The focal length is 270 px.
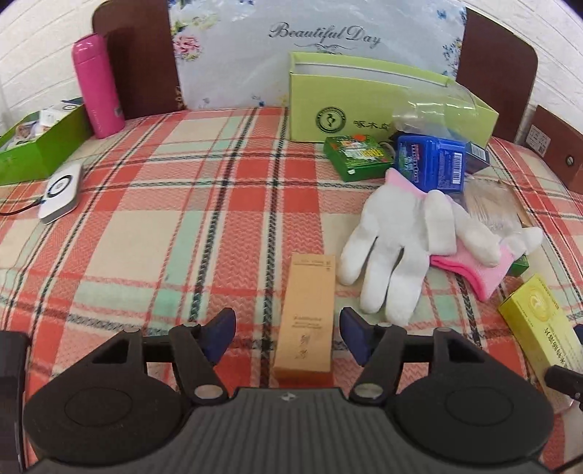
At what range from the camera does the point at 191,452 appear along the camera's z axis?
0.039 m

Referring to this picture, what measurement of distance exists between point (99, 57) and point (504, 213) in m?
0.576

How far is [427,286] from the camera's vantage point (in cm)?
18.7

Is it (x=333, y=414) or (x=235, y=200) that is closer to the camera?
(x=333, y=414)

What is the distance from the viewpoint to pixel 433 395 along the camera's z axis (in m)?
0.052

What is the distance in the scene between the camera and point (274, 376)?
146 millimetres

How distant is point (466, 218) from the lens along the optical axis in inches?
7.47

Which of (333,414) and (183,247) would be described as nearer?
(333,414)

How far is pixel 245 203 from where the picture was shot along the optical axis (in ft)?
0.799

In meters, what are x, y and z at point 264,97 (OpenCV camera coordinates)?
(-0.038, -0.251, 0.406)

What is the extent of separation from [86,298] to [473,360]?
0.800 feet

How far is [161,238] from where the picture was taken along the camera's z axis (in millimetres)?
214

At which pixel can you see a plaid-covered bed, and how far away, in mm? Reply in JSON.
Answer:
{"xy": [182, 190], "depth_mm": 254}

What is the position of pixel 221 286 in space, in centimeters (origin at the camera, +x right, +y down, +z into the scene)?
(-4.7, 2.8, 18.7)

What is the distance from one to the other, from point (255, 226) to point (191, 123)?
9.49 inches

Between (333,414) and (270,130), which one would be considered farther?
(270,130)

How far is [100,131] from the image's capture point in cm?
36.2

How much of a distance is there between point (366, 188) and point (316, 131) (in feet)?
0.316
